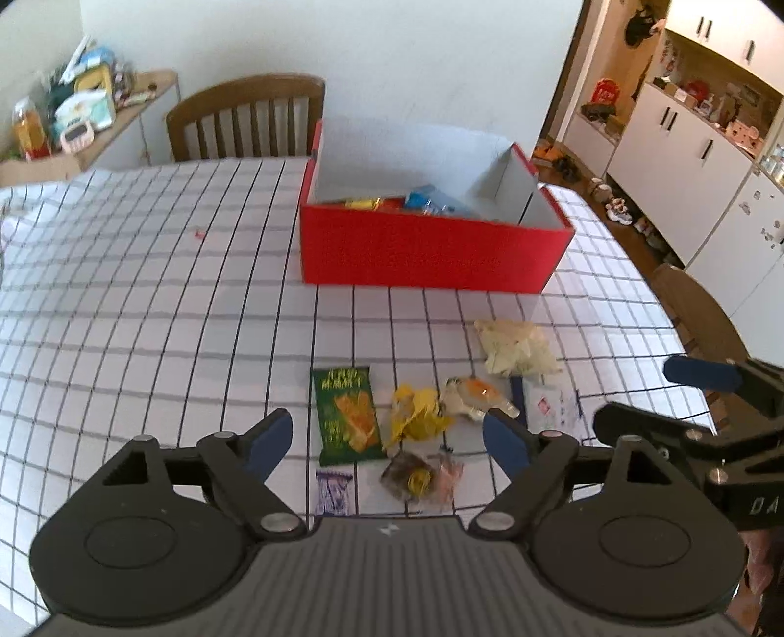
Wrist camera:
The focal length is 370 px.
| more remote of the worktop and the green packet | The worktop |
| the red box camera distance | 35.0 cm |
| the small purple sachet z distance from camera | 26.2 cm |
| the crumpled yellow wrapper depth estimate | 27.1 cm |
